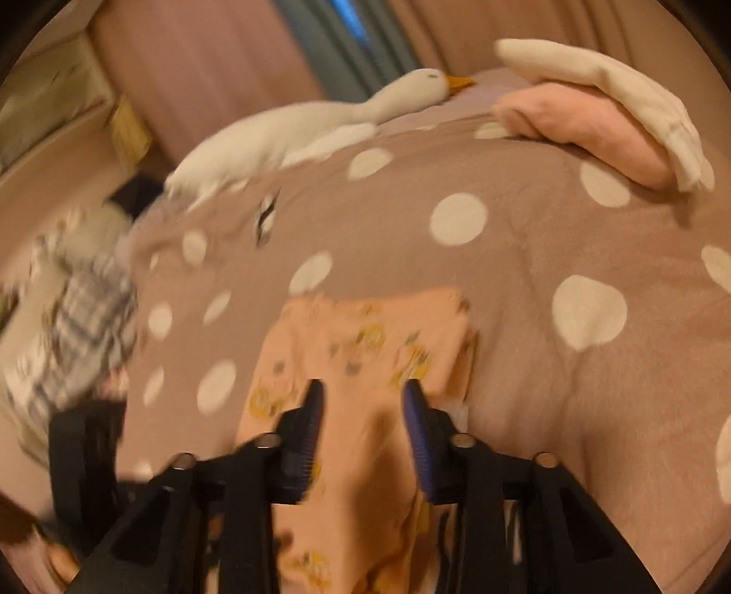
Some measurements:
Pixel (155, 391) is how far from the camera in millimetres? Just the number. 390
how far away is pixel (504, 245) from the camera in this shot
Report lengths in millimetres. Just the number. 262
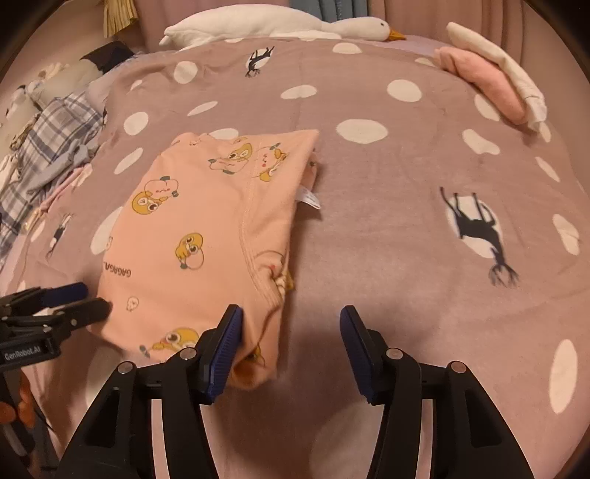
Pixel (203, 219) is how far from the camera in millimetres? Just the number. 149
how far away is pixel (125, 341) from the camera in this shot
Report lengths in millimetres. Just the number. 120
